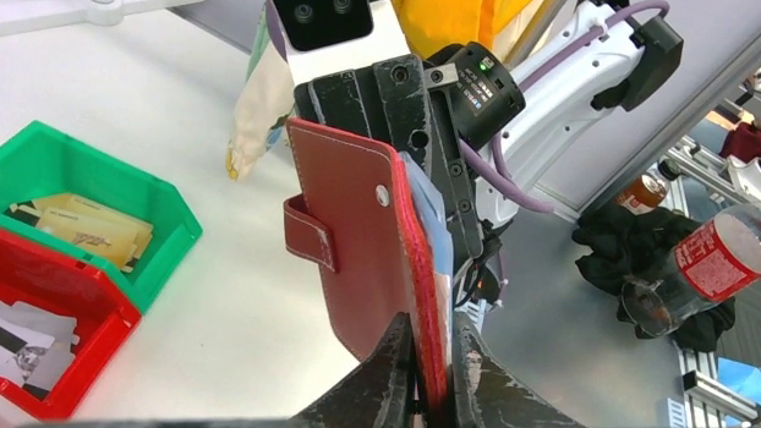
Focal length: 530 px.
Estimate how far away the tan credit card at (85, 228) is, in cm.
50.8
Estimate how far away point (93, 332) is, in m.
0.49
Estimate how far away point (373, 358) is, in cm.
10.3
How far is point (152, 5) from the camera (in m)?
0.77
